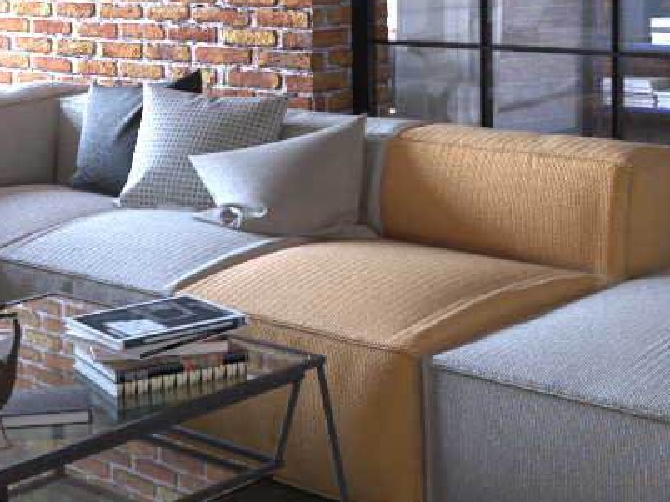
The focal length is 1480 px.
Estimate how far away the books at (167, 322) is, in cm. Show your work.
Edge pixels: (72, 340), (233, 310)
Real size: about 29.0 cm
Size in the image = sqrt((233 - 72)^2 + (340 - 310)^2) = 164 px
Depth = focal length * real size / size in the image = 1480 * 29.0 / 164 = 261.7 cm
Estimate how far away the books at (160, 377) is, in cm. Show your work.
Edge pixels: (75, 367), (246, 370)
Real size: about 30.4 cm
Size in the image = sqrt((246 - 75)^2 + (370 - 367)^2) = 171 px
Depth = focal length * real size / size in the image = 1480 * 30.4 / 171 = 263.1 cm
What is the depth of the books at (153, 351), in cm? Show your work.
Edge pixels: (92, 355), (232, 344)
Real size: about 25.1 cm
Size in the image = sqrt((232 - 92)^2 + (355 - 344)^2) = 140 px
Depth = focal length * real size / size in the image = 1480 * 25.1 / 140 = 265.3 cm
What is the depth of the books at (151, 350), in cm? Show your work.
Edge pixels: (66, 338), (237, 341)
Real size: about 30.3 cm
Size in the image = sqrt((237 - 66)^2 + (341 - 338)^2) = 171 px
Depth = focal length * real size / size in the image = 1480 * 30.3 / 171 = 262.2 cm
